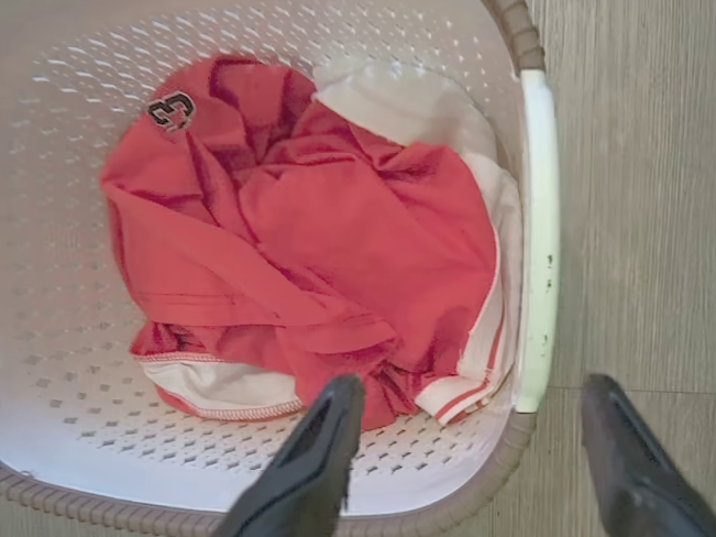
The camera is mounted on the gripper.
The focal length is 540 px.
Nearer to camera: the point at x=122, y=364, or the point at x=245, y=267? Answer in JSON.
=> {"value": "point at x=245, y=267"}
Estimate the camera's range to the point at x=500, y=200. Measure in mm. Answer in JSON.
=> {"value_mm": 281}
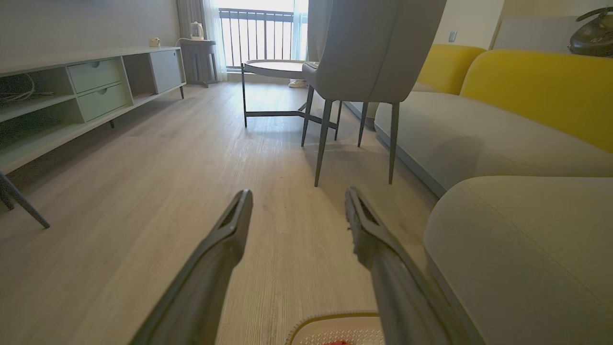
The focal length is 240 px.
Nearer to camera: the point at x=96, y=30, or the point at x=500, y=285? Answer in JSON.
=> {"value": "point at x=500, y=285"}
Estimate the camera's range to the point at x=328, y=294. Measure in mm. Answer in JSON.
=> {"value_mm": 660}
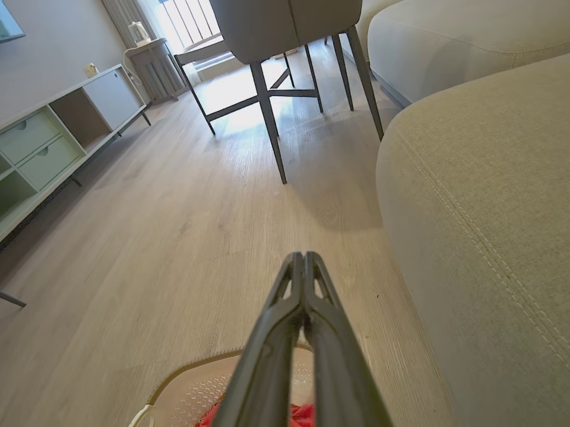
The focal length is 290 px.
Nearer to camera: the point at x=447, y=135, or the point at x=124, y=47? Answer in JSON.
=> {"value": "point at x=447, y=135"}
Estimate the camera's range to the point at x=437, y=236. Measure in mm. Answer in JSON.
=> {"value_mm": 303}
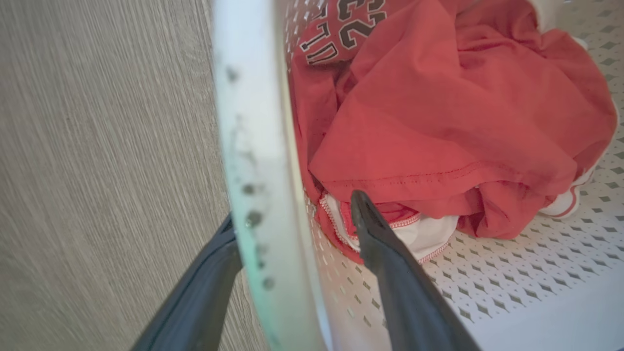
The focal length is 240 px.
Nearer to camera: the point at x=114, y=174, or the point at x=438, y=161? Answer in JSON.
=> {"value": "point at x=438, y=161"}
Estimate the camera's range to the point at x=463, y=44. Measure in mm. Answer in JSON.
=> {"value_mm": 159}
